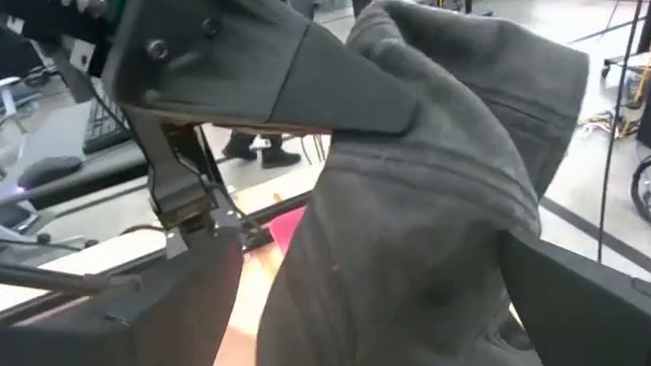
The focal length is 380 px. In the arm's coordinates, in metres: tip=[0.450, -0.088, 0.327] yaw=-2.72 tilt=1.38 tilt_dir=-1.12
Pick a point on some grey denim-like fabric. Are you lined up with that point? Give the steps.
Grey denim-like fabric: at (386, 311)
Going straight down, the gripper lands at: (374, 246)
Error right in the image ≈ 0.001 m
Error up in the image ≈ -0.012 m
Image right, in the arm's axes = (cos(yaw), sin(yaw)) = (cos(-2.72), sin(-2.72)) = (-0.912, -0.409)
Image up, in the arm's axes = (-sin(yaw), cos(yaw)) = (0.409, -0.912)
Move = error right * image right + error up * image up = 0.001 * (-0.912, -0.409) + (-0.012) * (0.409, -0.912) = (-0.006, 0.011) m
Goal = tip + move = (0.450, -0.088) + (-0.006, 0.011) = (0.444, -0.077) m
Length of the move = sqrt((-0.006)^2 + 0.011^2) = 0.013 m
Lined up (within 0.02 m)? 0.013 < 0.02, so yes
